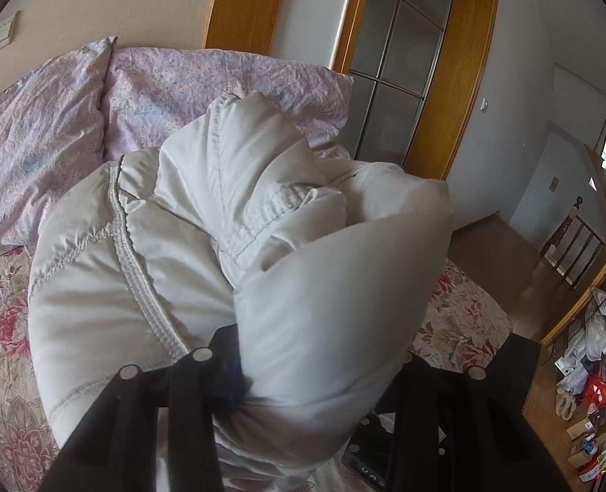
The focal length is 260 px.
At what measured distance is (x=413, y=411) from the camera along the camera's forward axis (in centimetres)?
5.3

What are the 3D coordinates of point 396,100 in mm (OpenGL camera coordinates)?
(518, 806, -1186)

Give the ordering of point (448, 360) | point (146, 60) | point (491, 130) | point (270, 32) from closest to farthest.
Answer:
1. point (448, 360)
2. point (146, 60)
3. point (270, 32)
4. point (491, 130)

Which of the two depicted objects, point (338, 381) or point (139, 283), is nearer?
point (338, 381)

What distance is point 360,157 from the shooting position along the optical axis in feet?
4.34

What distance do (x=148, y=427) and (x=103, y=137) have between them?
0.50 m

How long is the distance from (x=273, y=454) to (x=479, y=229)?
347.1 cm

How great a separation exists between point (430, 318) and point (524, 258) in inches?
136.87

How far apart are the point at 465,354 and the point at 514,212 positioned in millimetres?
5048

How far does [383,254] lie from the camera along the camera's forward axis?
0.225 feet

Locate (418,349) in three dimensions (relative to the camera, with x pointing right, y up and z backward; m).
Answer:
(0.154, -0.139, -0.297)

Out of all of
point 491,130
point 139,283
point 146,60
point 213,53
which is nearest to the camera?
point 139,283

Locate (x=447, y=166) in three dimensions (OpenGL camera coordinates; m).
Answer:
(0.857, 0.475, -1.300)

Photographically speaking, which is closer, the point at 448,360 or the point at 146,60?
the point at 448,360

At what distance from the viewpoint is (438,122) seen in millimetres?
1246

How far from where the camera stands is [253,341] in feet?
0.24

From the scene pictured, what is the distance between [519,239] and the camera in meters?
2.88

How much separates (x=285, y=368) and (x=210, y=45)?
62.0 centimetres

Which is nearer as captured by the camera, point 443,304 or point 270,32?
point 443,304

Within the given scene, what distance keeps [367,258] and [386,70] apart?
4.463 feet

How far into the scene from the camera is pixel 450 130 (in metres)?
1.21

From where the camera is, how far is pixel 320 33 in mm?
513

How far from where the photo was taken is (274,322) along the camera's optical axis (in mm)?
71
